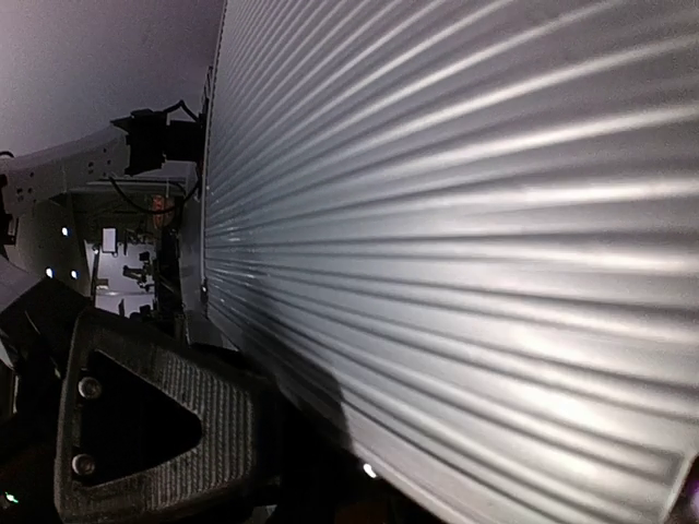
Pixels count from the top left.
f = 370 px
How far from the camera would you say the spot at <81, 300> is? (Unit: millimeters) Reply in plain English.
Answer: The scene depth at the spot at <81, 300> is 181 millimeters.
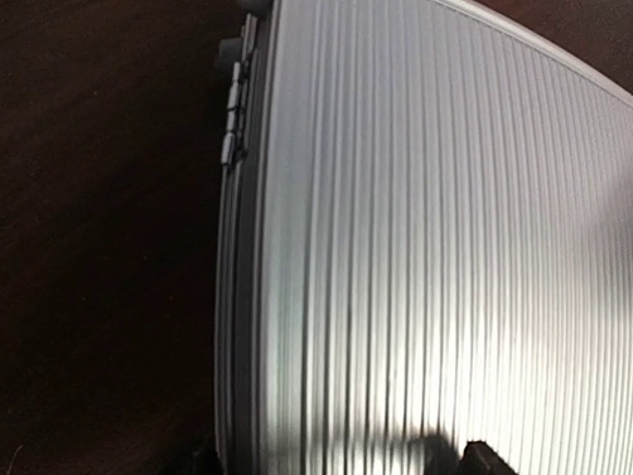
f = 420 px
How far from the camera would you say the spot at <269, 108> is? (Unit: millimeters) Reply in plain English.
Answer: The scene depth at the spot at <269, 108> is 85 millimeters.
